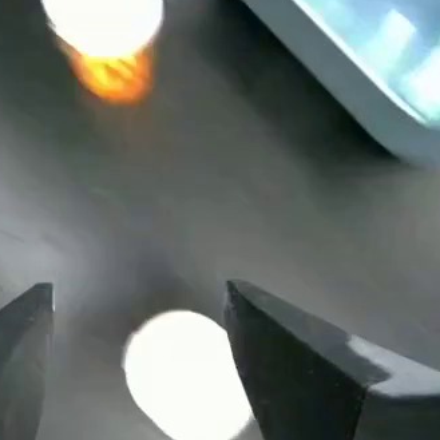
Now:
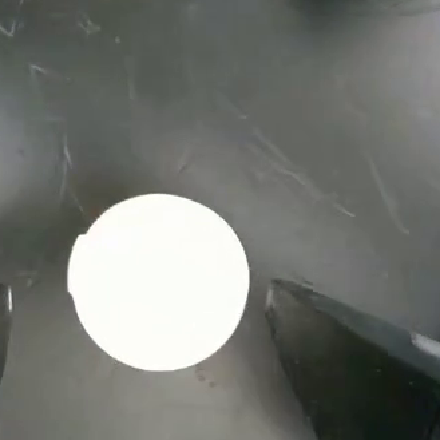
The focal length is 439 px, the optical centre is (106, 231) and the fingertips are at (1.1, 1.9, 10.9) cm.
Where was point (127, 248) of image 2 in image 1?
[170, 344]
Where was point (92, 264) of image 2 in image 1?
[142, 350]
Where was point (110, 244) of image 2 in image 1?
[159, 339]
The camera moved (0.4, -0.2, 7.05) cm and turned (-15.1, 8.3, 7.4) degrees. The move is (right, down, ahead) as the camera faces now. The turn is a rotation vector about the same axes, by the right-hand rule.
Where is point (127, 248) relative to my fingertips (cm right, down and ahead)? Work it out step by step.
In image 1: (170, 344)
Lens distortion: too large to triangulate
Estimated depth: about 11.4 cm
Right of the camera = (x - centre x) * depth / focal length = (127 - 106) * 11.4 / 439 = 0.5 cm
Down from the camera = (y - centre y) * depth / focal length = (248 - 231) * 11.4 / 439 = 0.4 cm
From the fingertips = (right, down, depth) - fingertips = (0.5, 0.4, 11.4) - (1.1, 1.9, 10.9) = (-0.6, -1.5, 0.5) cm
Would closing now pinch that exact spot? maybe
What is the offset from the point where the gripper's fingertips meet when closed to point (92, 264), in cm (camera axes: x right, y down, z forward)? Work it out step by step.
In image 1: (142, 350)
Lens distortion: too large to triangulate
Estimated depth: about 11.3 cm
Right of the camera = (x - centre x) * depth / focal length = (92 - 106) * 11.3 / 439 = -0.4 cm
Down from the camera = (y - centre y) * depth / focal length = (264 - 231) * 11.3 / 439 = 0.8 cm
From the fingertips = (right, down, depth) - fingertips = (-0.4, 0.8, 11.3) - (1.1, 1.9, 10.9) = (-1.5, -1.1, 0.4) cm
Would closing now pinch that exact spot? maybe
